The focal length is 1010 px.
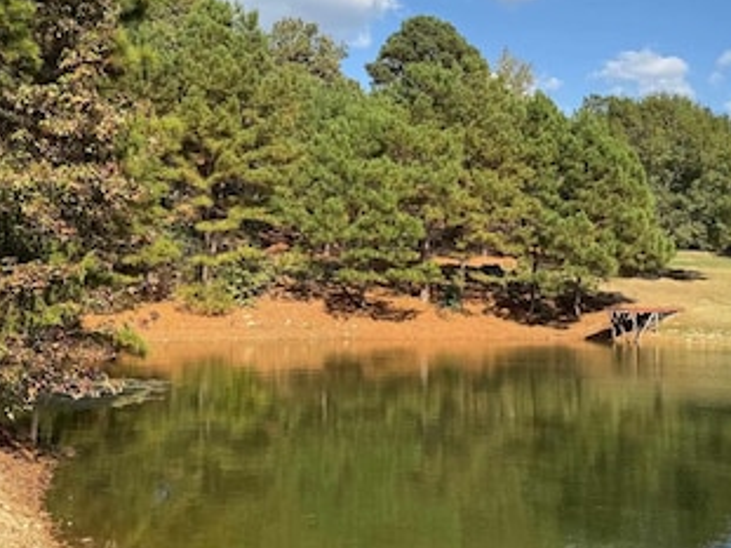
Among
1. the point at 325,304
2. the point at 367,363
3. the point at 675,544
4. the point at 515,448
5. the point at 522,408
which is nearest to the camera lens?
the point at 675,544

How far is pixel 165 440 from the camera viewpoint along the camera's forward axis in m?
22.5

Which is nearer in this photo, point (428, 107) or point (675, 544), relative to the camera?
point (675, 544)

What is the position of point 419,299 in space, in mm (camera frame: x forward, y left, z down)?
(50959, -2761, 1276)

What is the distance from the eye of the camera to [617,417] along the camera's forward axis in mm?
26540

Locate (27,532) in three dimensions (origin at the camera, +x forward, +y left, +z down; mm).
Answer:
(13655, 4415, 3364)

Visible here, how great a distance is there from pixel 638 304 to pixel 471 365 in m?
15.9

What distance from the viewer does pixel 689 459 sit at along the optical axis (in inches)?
841

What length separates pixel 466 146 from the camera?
50531 millimetres

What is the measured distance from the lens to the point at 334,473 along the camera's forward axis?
20.0 meters

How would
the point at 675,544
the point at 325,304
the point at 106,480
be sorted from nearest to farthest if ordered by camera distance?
the point at 675,544
the point at 106,480
the point at 325,304

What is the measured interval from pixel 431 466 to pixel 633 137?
60.8 metres

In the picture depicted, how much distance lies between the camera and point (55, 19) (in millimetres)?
17610

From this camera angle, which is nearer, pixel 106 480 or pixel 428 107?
pixel 106 480

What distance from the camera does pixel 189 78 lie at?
4509cm

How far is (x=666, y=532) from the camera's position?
1605cm

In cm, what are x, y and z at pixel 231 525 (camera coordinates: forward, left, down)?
(1593, 205, 386)

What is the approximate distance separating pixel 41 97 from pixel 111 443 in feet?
27.1

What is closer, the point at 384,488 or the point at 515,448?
the point at 384,488

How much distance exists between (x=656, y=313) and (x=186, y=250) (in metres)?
22.0

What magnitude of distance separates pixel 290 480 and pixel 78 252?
5754 millimetres

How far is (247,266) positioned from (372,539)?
111 ft

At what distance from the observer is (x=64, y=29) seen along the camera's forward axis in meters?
17.7
